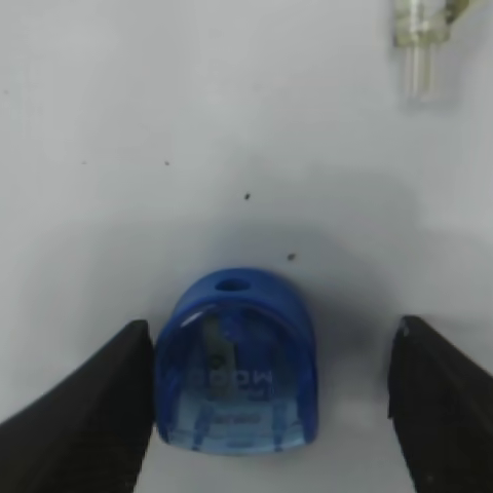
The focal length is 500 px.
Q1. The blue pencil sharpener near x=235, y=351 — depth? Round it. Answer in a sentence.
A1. The z-distance from the camera to the blue pencil sharpener near x=235, y=351 is 11 cm.

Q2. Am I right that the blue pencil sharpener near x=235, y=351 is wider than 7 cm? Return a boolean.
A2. False

